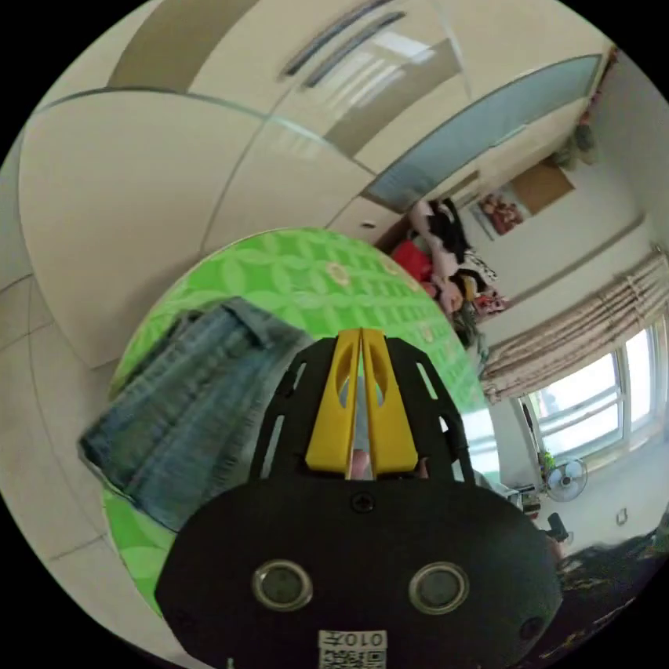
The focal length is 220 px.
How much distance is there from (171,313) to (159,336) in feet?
0.105

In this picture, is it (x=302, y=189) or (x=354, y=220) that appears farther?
(x=354, y=220)

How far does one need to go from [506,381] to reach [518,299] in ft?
2.681

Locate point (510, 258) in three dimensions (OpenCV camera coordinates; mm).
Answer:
(1706, -749, 1630)

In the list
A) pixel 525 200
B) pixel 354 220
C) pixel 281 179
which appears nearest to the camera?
pixel 281 179

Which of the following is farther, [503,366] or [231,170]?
[503,366]

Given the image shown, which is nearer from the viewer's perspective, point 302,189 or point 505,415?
point 302,189

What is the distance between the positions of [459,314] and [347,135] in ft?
5.262

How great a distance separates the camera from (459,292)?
1.588 m

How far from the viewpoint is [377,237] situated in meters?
1.209

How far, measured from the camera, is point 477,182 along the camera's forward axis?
3.406 feet

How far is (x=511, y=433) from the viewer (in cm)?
189.8

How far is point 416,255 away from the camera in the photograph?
1105mm

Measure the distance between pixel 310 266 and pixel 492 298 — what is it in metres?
2.121

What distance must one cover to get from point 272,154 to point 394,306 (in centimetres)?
49.1

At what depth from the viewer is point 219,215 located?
483 millimetres

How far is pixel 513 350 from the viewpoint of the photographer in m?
1.614

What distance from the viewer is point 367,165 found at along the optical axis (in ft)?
1.914

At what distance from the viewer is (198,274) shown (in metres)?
0.255

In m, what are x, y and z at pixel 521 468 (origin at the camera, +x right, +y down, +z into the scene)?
(2.299, 1.713, 1.803)

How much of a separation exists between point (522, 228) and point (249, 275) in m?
2.428

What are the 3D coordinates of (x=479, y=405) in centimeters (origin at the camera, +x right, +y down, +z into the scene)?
(60.2, 30.3, 76.6)

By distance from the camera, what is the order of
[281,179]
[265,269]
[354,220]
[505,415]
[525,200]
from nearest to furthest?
[265,269] → [281,179] → [354,220] → [525,200] → [505,415]
